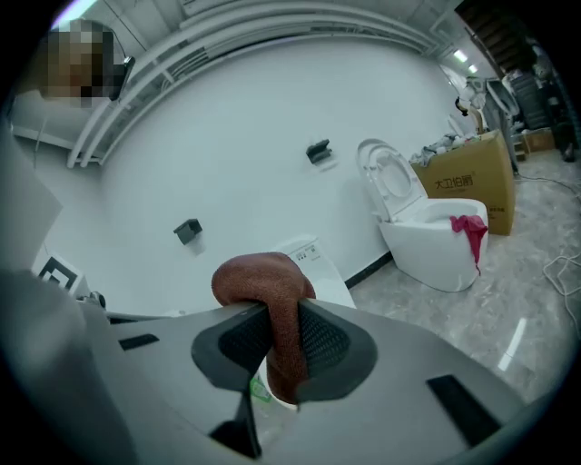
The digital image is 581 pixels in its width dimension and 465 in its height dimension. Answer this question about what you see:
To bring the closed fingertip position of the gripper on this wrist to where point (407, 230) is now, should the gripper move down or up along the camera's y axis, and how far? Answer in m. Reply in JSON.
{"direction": "up", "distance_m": 0.062}

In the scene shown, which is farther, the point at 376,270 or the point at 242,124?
the point at 376,270

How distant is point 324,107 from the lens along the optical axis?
2.945 ft

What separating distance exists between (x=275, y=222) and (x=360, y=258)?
2.423 feet

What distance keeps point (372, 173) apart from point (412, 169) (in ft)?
1.10

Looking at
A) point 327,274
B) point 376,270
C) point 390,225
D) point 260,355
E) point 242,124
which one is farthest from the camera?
point 376,270

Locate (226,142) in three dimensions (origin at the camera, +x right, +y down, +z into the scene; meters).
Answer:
(-0.491, -0.695, 0.898)

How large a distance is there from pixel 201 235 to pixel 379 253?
1.44 metres

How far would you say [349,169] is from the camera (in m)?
0.96

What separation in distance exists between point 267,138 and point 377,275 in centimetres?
139.3

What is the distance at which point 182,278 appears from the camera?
3.183 ft

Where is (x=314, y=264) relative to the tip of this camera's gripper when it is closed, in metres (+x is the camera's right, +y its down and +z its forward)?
(0.128, 0.109, 0.550)

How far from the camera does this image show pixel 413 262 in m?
0.68

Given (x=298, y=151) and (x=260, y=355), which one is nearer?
(x=260, y=355)

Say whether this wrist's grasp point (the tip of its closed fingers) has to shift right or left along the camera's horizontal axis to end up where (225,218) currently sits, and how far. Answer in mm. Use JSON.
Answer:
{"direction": "left", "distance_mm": 466}

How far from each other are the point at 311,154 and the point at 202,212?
3.023 ft

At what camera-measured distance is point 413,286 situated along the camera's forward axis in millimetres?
680

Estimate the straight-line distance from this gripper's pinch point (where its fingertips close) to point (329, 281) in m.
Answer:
0.49

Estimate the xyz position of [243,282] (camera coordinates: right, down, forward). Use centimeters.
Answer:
(-3.5, 3.9, 9.8)

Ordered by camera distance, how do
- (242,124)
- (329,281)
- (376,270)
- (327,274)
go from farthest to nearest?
(376,270) > (242,124) > (327,274) > (329,281)

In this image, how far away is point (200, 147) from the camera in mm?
890

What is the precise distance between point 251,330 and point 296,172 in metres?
1.01

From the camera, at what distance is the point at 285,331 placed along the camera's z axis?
86mm

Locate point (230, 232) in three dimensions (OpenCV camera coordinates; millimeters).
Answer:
(-440, 2, 964)

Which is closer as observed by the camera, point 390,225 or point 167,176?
point 390,225

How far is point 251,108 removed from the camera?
0.87 m

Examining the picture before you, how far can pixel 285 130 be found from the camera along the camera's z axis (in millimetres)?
910
